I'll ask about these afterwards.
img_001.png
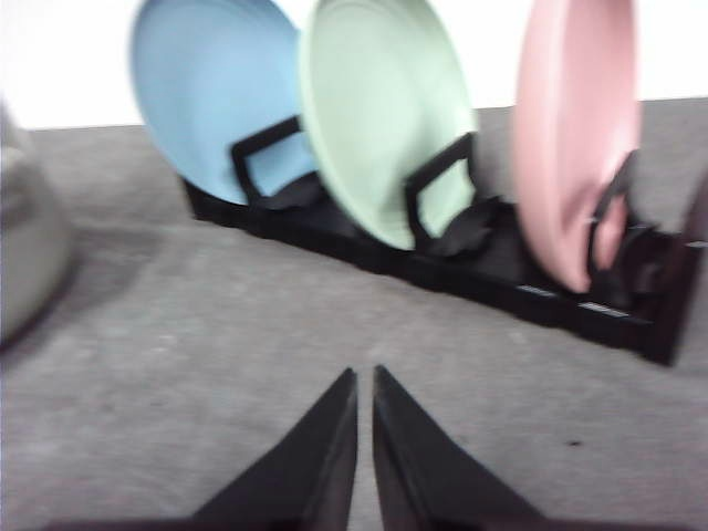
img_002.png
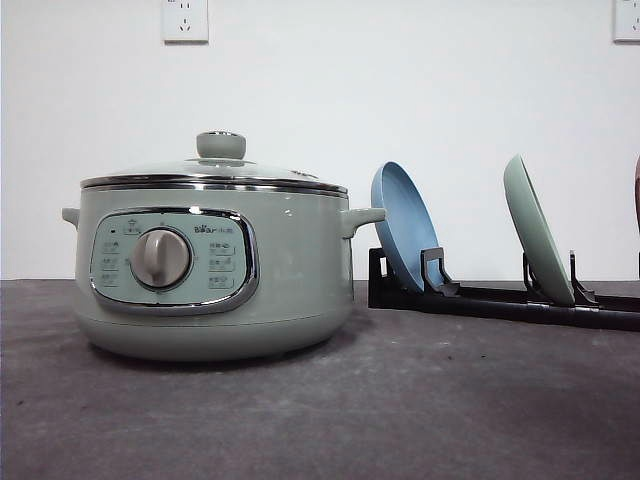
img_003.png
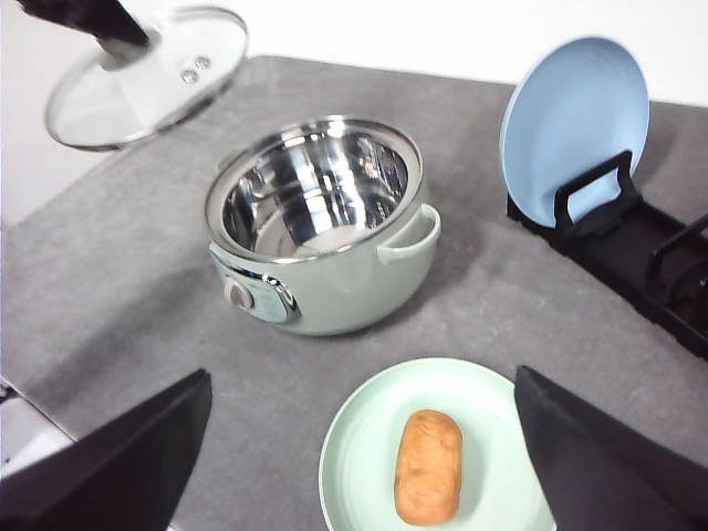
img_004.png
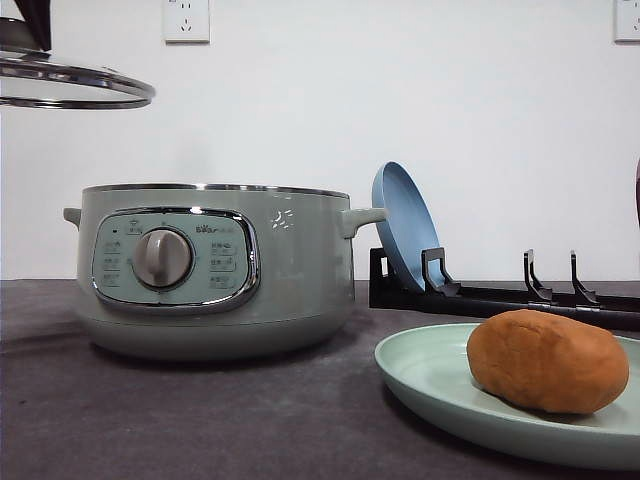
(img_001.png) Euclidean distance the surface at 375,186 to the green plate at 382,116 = 0.058 meters
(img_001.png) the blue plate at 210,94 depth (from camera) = 0.440 meters
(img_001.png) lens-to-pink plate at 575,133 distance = 0.328 meters
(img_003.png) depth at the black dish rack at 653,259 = 0.465 meters
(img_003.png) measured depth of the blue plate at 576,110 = 0.557 meters
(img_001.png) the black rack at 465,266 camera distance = 0.356 meters
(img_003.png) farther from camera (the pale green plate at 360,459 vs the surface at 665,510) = the pale green plate at 360,459
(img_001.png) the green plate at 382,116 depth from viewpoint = 0.380 meters
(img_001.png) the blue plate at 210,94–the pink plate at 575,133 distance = 0.301 meters
